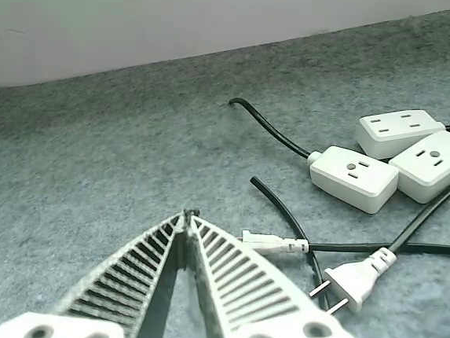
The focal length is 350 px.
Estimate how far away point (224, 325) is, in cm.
8.1
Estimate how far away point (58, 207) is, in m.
0.305
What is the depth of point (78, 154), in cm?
35.6
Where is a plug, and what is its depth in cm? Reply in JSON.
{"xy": [352, 281], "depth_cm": 18.6}
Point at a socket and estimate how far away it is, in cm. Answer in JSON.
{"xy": [352, 178], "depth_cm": 22.4}
